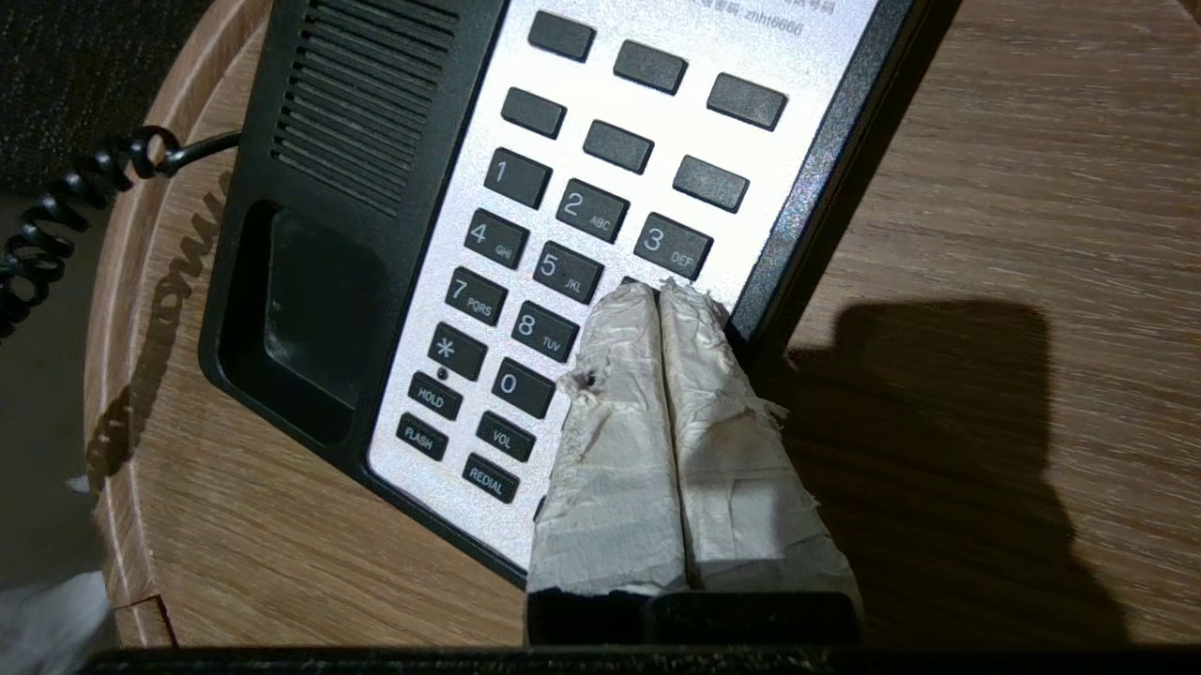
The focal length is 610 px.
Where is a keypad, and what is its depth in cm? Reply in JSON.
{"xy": [589, 212], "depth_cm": 13.5}
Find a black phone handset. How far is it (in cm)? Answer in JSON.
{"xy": [39, 249], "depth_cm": 20.3}
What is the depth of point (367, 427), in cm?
16.1
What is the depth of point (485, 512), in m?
0.15
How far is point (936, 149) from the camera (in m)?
0.14
